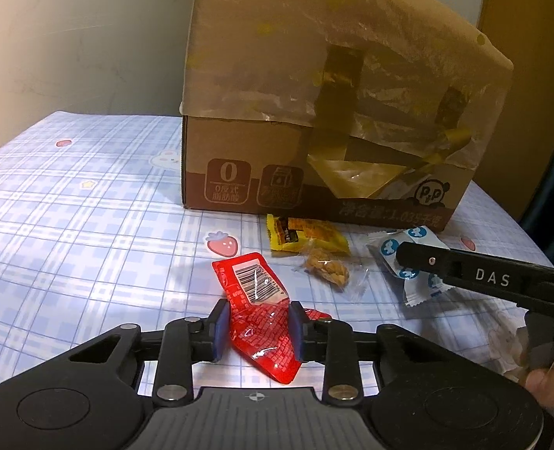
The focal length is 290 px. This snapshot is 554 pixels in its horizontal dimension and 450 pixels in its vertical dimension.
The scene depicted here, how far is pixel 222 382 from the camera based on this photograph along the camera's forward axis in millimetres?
141

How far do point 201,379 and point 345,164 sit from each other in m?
0.18

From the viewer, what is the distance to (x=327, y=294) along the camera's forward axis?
21.0 cm

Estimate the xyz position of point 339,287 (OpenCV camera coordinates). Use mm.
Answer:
(49, 48, 218)

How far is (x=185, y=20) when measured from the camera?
97.7 centimetres

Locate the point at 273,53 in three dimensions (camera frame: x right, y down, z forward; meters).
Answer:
(-0.001, -0.122, 0.181)

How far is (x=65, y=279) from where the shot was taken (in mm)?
167

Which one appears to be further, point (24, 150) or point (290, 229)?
point (24, 150)

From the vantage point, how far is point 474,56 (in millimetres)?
180

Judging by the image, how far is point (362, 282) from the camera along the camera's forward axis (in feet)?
0.74

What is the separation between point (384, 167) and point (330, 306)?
11.2 cm

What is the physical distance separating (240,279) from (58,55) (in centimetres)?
104.4

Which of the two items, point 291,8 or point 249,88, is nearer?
point 291,8

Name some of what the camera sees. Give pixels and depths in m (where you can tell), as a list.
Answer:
- red snack packet (260, 313): 0.154 m
- cardboard box (321, 130): 0.221 m
- clear-wrapped brown snack (325, 270)
- yellow packet (303, 233): 0.243 m

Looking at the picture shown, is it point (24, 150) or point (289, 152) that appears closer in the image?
point (289, 152)

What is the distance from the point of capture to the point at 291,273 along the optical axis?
0.22 metres

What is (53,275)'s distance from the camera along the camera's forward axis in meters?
0.17

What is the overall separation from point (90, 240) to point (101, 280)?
4.8 centimetres
